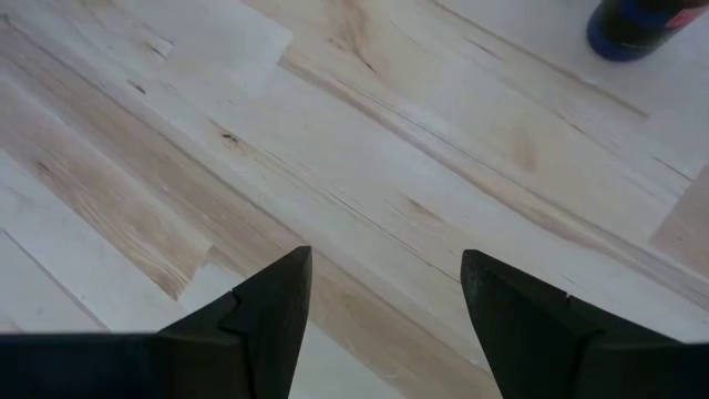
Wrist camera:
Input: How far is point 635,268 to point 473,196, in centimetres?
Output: ~8.1 centimetres
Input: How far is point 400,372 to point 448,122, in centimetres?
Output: ~13.4 centimetres
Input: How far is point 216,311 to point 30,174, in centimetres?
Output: ~27.8 centimetres
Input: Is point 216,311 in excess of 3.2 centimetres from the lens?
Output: Yes
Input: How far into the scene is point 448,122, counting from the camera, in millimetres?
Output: Estimated at 191 millimetres.
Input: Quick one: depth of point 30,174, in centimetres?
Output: Maybe 25.1 centimetres.
